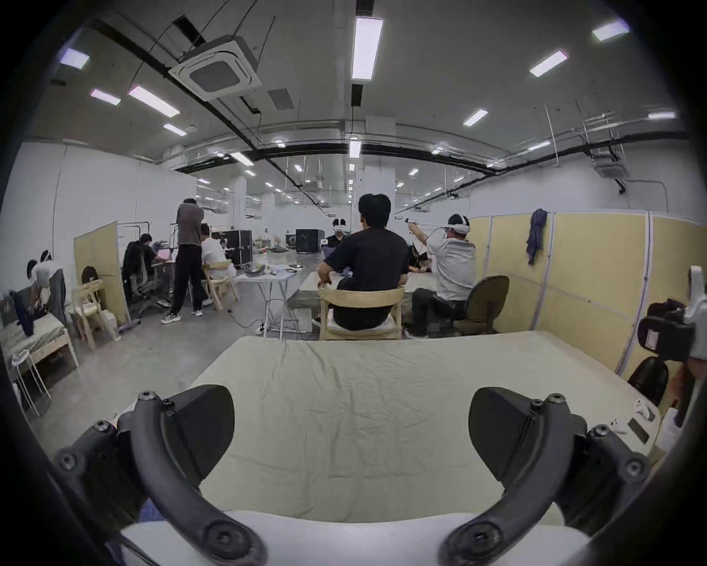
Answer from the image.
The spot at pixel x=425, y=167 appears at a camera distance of 6986 mm.
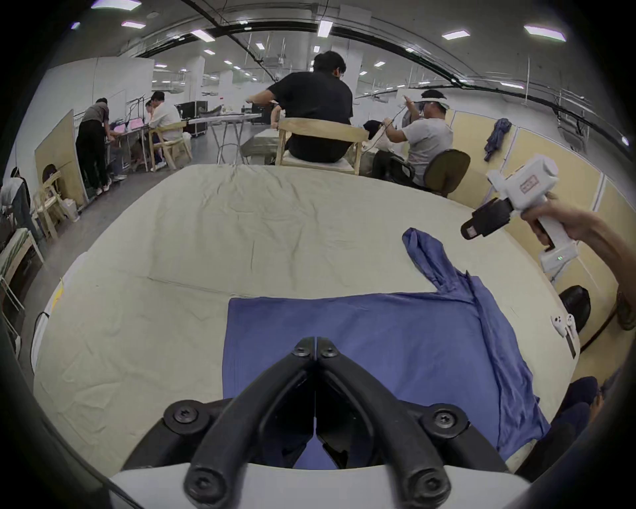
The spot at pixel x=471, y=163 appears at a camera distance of 1438 mm.
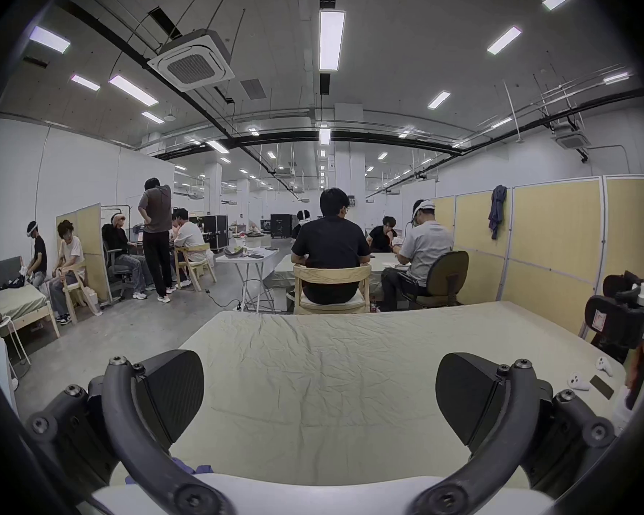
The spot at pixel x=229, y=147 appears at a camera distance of 5545 mm.
